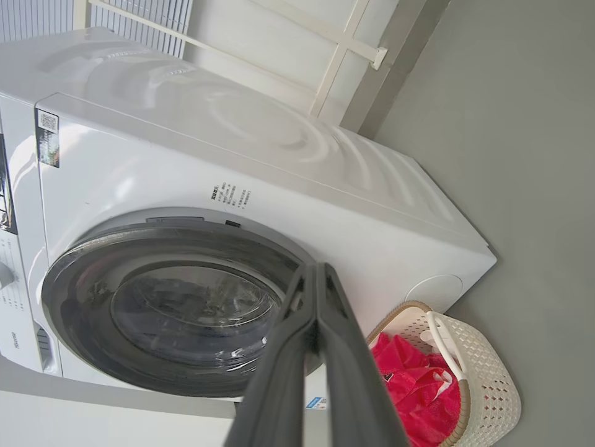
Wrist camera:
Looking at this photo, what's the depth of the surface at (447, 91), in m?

0.808 m from the camera.

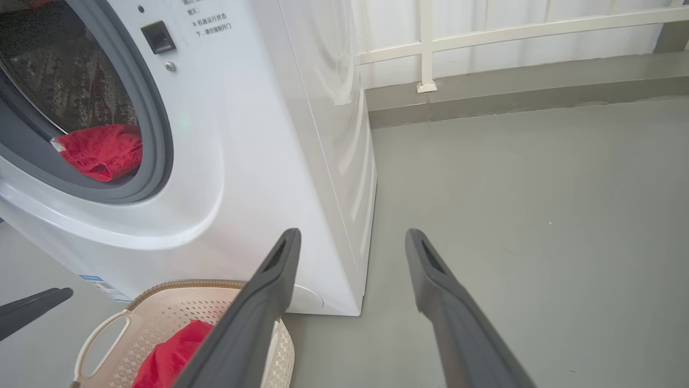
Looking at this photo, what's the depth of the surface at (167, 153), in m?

0.299 m from the camera.

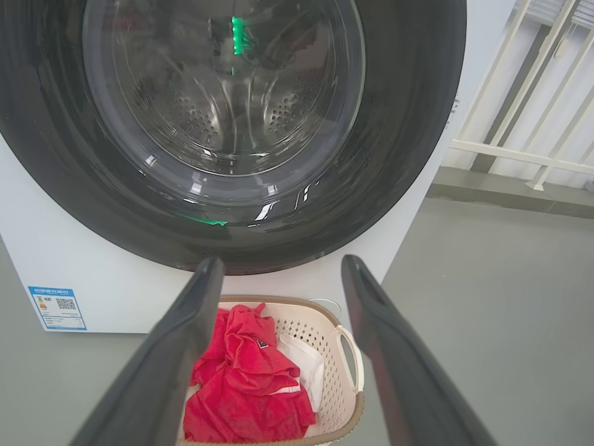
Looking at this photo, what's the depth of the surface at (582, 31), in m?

1.270 m from the camera.

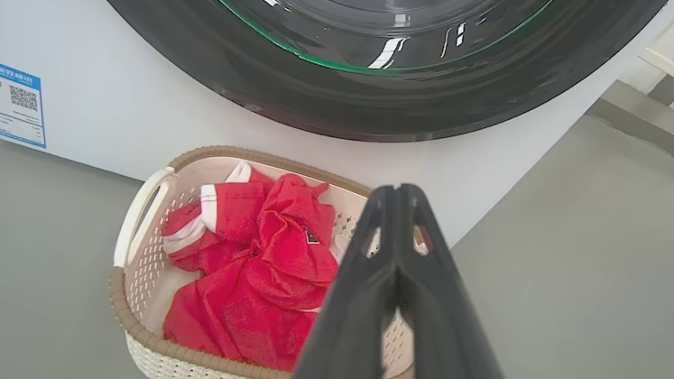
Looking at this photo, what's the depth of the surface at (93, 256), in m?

0.484 m from the camera.

